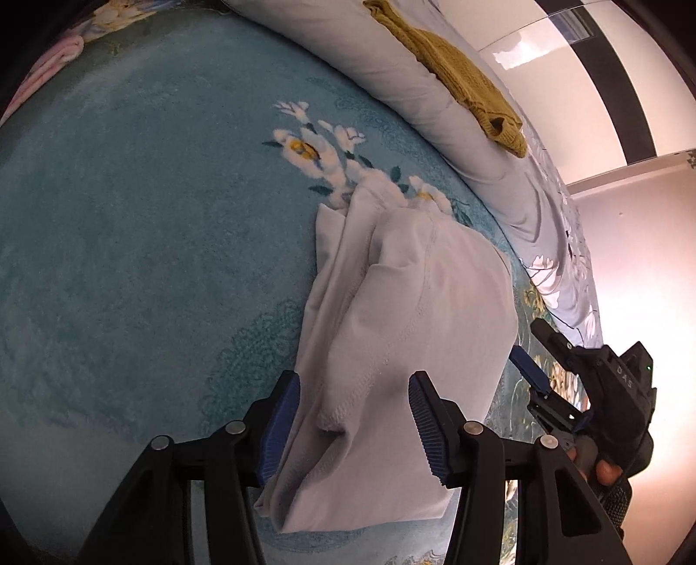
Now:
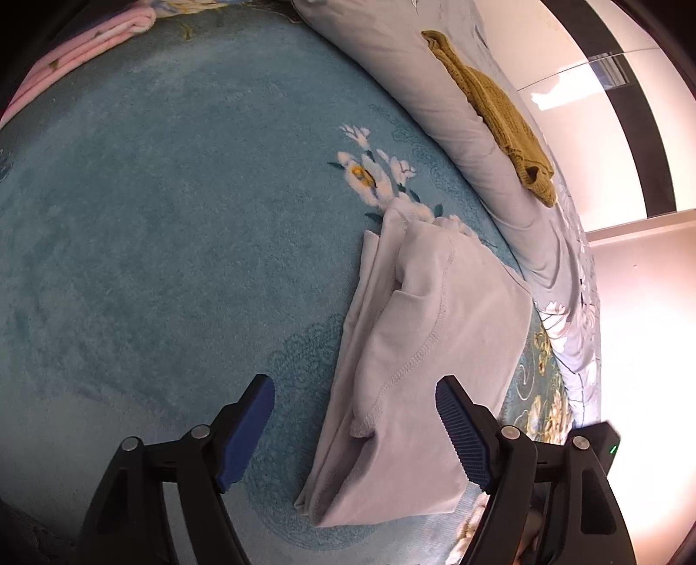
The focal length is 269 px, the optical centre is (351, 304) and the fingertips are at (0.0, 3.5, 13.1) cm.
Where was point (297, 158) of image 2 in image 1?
[228, 144]
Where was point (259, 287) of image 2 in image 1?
[197, 285]
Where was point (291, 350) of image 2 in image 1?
[240, 347]
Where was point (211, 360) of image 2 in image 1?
[160, 369]
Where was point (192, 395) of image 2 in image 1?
[148, 408]
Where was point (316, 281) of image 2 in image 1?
[258, 268]
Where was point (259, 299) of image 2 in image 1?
[199, 297]
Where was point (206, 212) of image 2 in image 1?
[138, 218]
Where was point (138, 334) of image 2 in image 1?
[89, 355]
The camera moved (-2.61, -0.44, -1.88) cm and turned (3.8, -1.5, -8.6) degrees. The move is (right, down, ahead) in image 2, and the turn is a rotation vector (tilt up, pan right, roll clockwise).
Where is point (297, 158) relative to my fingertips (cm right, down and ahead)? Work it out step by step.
Same point in image 1: (228, 144)
Lens distortion: too large to triangulate
Depth by eye ≈ 18.4 cm
Right of the camera ≈ -4.3 cm
Down from the camera ≈ -11.4 cm
Offset = (right, down, depth) - fingertips = (-4.3, -11.4, 18.4) - (0.0, 3.5, 13.1) = (-4.3, -14.9, 5.3) cm
Between the fingers? no
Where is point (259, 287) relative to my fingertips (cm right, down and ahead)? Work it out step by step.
Same point in image 1: (197, 285)
Lens distortion: too large to triangulate
Depth by eye ≈ 15.8 cm
Right of the camera ≈ -5.7 cm
Down from the camera ≈ -1.0 cm
Offset = (right, down, depth) - fingertips = (-5.7, -1.0, 15.8) - (0.0, 3.5, 13.1) = (-5.7, -4.5, 2.7) cm
Between the fingers? no
